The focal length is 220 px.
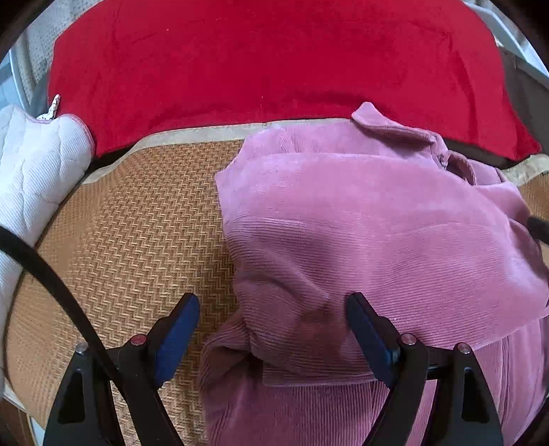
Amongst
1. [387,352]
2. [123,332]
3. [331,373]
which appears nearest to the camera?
[387,352]

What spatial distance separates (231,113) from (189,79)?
9.8cm

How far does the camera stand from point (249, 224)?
0.393ft

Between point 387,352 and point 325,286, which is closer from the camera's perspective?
point 387,352

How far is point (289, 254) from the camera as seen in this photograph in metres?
0.108

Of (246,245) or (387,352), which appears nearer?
(387,352)

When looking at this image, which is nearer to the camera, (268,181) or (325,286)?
(325,286)

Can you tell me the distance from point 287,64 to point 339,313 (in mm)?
331

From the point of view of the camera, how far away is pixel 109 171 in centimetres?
24.5

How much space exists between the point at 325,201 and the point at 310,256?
0.038 meters

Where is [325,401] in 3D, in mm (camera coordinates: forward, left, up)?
(80, -26, -90)

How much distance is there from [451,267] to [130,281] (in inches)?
8.47

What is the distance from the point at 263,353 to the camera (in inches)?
3.52

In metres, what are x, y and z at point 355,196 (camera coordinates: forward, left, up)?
(0.130, -0.052, 0.018)

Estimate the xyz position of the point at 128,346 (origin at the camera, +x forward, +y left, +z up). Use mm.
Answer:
(57, 54, -44)

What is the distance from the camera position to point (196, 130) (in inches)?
11.03

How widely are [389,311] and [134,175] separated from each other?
0.875ft

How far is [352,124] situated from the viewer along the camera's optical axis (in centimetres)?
23.4

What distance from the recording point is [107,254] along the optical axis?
0.461ft

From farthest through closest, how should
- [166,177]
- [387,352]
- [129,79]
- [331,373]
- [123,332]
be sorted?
1. [129,79]
2. [166,177]
3. [123,332]
4. [331,373]
5. [387,352]

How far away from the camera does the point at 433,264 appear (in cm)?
9.6

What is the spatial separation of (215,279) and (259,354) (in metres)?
0.069

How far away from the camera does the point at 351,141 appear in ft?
0.660
